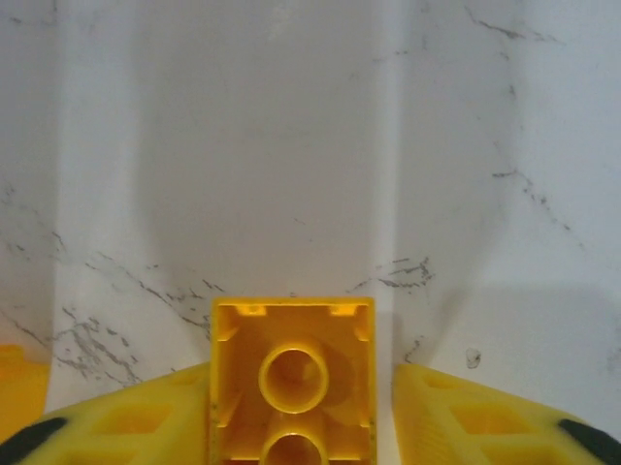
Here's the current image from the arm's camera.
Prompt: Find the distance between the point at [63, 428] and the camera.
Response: 61 mm.

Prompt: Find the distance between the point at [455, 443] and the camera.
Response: 57 mm.

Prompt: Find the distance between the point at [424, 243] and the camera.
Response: 97 mm.

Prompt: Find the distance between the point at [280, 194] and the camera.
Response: 99 mm.

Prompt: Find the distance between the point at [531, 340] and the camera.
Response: 95 mm.

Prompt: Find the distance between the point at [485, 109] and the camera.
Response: 100 mm.

